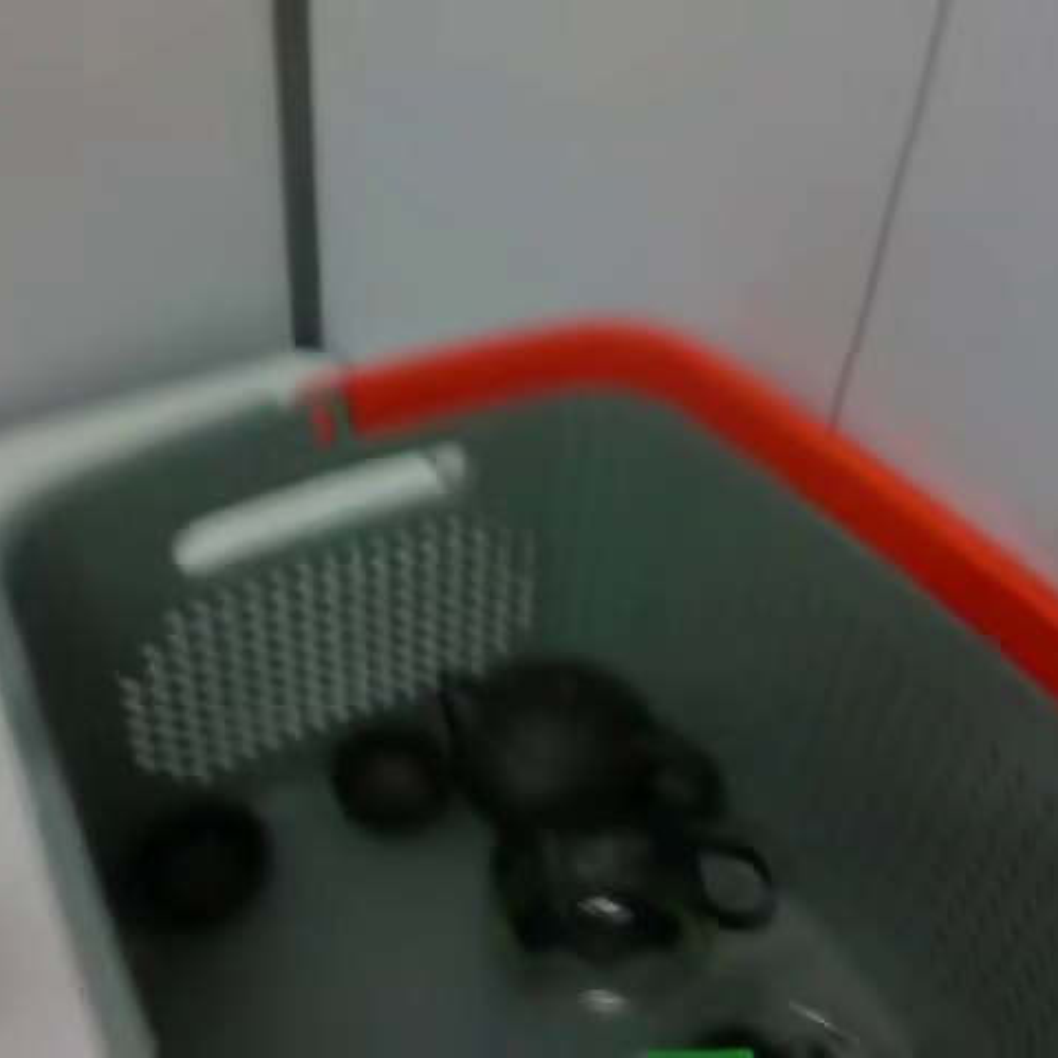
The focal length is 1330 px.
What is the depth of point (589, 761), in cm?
50.9
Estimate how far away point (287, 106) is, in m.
0.71
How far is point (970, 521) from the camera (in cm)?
40.3
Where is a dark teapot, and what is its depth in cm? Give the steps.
Position in the image: (558, 743)
Endpoints: (452, 751), (678, 736)
Size in the image = √((678 - 452)² + (751 - 736)²) = 226 px
True size ≈ 8.9 cm
Depth = focal length · true size / size in the image = 1330 · 8.9 / 226 = 52.4 cm
